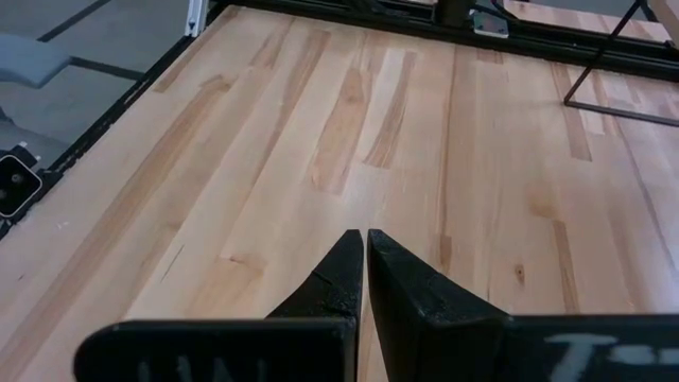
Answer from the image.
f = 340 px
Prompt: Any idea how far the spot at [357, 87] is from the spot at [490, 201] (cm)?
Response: 21.9

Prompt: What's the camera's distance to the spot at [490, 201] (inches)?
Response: 13.8

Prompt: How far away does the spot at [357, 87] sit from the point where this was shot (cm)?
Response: 45.0

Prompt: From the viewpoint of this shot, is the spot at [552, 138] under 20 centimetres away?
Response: no

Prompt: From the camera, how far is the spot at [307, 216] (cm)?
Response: 32.8

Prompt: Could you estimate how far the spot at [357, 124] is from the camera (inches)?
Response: 16.1

